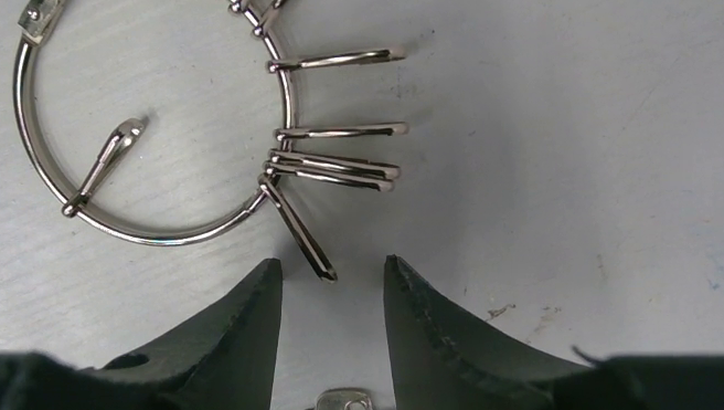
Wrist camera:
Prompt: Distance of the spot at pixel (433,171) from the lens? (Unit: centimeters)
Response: Looks like 14.6 centimeters.

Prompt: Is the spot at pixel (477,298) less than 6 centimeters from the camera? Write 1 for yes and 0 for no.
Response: 0

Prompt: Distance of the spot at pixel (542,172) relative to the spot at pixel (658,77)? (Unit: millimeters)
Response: About 41 millimeters, straight-line.

